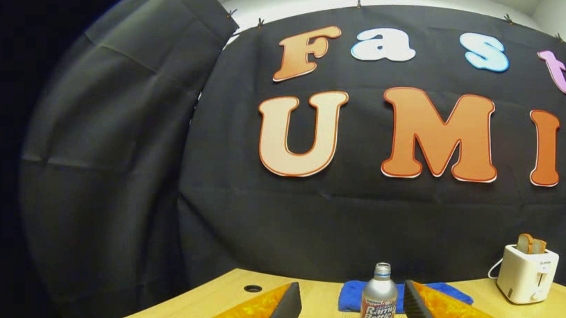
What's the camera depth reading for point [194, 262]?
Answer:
709 mm.
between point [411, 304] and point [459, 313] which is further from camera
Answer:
Point [411, 304].
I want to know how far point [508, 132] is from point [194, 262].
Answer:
1210 mm.
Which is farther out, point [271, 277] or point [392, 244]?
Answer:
Point [271, 277].
